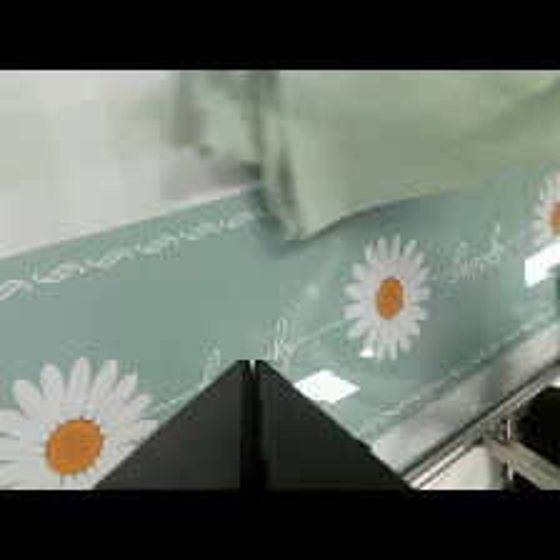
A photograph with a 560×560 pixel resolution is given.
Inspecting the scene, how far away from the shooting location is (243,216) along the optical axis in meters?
0.442

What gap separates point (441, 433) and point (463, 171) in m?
0.270

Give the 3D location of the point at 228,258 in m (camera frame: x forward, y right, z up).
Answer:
(0.438, -0.023, 0.023)

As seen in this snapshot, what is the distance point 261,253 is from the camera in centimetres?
45.6

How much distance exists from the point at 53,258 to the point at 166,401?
5.03 inches

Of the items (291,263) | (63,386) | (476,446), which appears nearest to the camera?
(63,386)

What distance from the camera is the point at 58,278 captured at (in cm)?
36.5

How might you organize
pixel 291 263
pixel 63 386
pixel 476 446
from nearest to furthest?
pixel 63 386, pixel 291 263, pixel 476 446

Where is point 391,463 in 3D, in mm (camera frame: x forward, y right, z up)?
(582, 126, -169)

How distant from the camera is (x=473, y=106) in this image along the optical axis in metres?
0.591

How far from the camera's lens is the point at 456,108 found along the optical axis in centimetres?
57.4

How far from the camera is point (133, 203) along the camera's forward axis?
388 mm

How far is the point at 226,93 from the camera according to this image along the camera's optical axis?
16.52 inches

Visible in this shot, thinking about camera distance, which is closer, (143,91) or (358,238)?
(143,91)

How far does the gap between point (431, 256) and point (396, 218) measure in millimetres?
65

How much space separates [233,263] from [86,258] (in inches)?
4.40

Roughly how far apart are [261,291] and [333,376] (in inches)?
4.46

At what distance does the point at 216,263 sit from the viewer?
0.433 metres

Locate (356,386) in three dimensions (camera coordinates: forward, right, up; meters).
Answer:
(0.538, 0.085, -0.086)

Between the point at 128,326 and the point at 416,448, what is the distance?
34.7 centimetres

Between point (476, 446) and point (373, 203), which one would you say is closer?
point (373, 203)

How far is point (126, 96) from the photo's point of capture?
37.6 cm

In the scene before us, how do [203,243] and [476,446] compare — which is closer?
[203,243]
